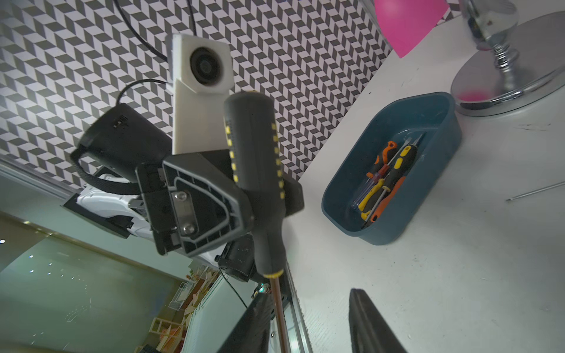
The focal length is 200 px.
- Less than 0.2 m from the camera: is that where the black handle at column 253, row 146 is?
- yes
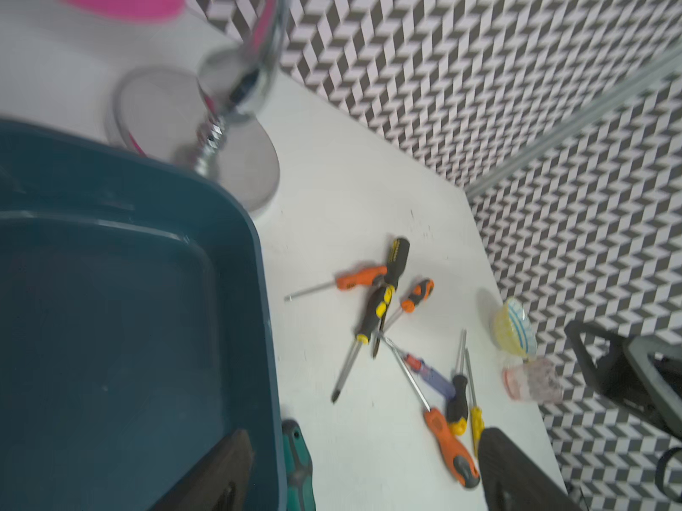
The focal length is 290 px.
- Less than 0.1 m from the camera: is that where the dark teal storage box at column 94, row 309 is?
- no
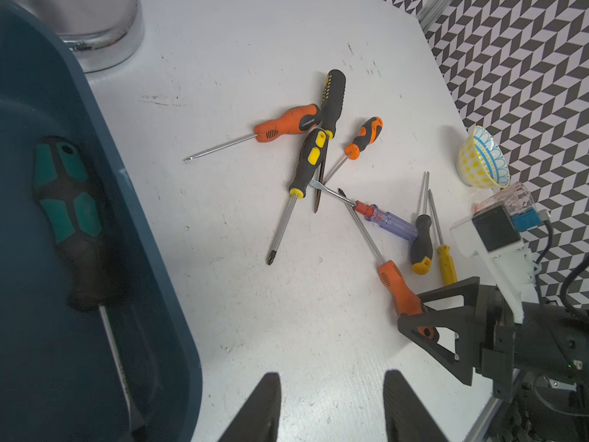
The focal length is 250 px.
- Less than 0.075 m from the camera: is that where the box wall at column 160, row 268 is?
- no
